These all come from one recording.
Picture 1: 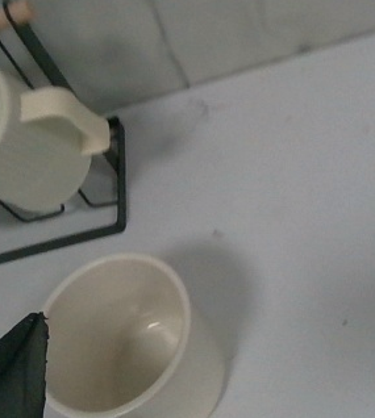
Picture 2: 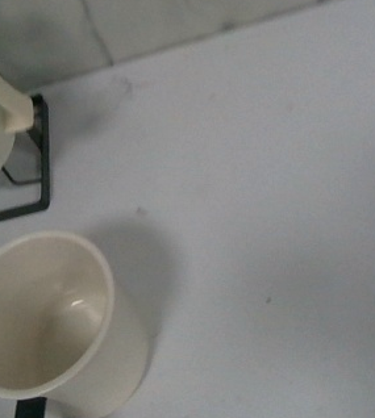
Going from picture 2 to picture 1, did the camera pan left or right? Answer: left
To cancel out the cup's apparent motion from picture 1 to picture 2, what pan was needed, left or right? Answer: left
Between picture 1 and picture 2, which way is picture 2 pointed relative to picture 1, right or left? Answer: right
